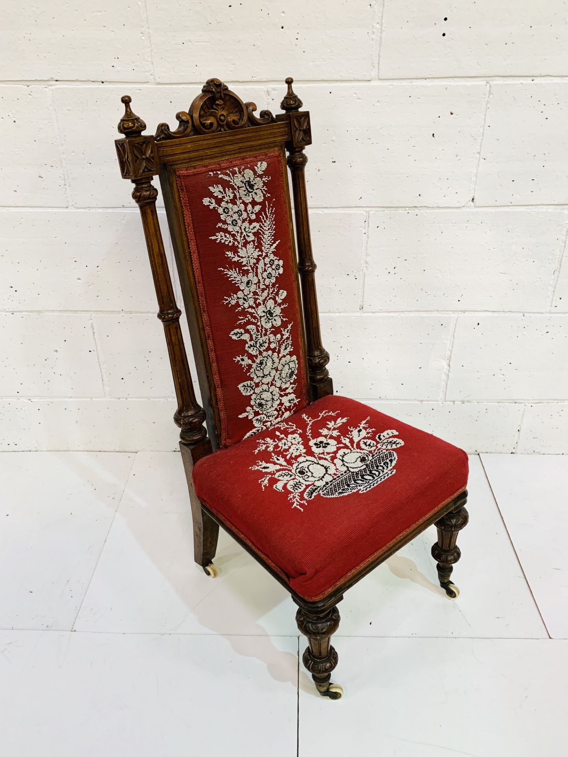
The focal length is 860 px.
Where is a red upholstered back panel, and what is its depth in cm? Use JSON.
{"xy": [246, 288], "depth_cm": 165.1}
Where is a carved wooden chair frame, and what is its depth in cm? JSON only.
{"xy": [206, 146], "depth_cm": 154.7}
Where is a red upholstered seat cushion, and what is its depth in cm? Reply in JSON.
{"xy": [329, 488], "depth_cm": 158.1}
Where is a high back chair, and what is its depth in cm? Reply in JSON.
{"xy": [274, 369], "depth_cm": 174.4}
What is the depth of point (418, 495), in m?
1.589
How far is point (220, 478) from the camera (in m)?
1.639
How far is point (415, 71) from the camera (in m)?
1.796
